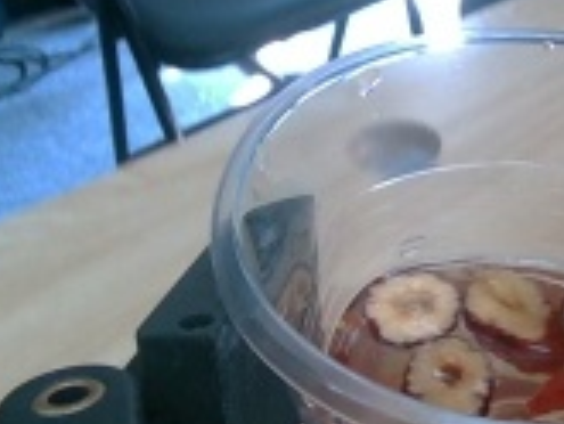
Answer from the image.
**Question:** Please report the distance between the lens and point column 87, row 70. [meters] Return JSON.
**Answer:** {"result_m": 1.856}

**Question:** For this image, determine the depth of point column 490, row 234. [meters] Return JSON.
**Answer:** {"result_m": 0.138}

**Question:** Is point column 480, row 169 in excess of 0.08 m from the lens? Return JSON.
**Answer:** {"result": true}

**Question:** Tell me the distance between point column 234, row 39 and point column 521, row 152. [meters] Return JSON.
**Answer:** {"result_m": 0.828}

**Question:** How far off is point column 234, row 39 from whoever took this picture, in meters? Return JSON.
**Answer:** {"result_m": 0.928}

